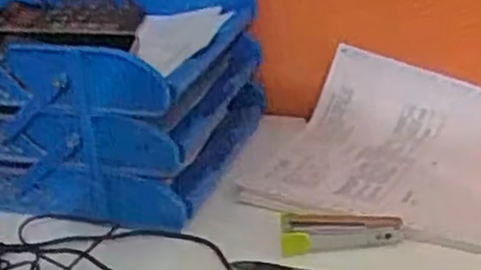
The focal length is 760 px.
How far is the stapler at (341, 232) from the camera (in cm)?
58.8
